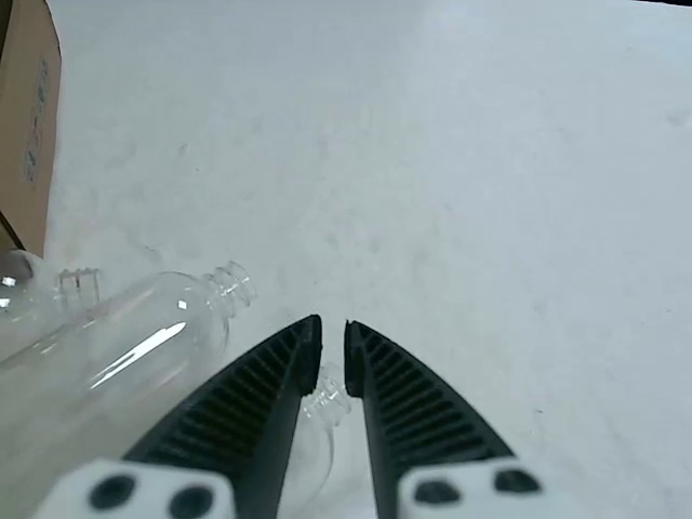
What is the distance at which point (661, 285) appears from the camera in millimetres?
237

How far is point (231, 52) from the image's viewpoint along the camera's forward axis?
28.7cm

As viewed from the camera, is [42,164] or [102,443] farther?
[42,164]

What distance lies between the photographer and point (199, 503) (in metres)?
0.073

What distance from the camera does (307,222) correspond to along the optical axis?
0.740 ft

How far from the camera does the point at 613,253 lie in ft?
0.803

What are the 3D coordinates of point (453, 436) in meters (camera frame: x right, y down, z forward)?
(0.017, 0.032, 0.089)

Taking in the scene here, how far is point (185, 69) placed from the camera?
27.2 cm

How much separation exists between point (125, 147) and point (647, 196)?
0.906ft

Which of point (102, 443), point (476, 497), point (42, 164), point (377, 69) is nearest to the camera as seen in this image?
point (476, 497)

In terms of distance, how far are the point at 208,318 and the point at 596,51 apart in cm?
32.1

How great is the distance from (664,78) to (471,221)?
211mm

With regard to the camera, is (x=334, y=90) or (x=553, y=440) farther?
(x=334, y=90)

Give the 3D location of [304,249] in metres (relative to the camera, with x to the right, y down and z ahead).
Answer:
(-0.024, -0.005, 0.217)

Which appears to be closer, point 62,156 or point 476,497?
point 476,497

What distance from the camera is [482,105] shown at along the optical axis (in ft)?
0.969

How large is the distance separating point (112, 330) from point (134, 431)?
41 mm

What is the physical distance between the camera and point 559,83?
0.323 m

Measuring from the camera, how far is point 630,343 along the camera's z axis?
216 mm

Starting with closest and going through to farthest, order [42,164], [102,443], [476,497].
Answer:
[476,497]
[102,443]
[42,164]

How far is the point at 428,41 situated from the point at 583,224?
16.0cm

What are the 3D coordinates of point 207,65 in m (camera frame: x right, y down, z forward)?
(-0.085, -0.110, 0.276)

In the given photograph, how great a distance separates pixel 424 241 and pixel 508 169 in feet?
0.257
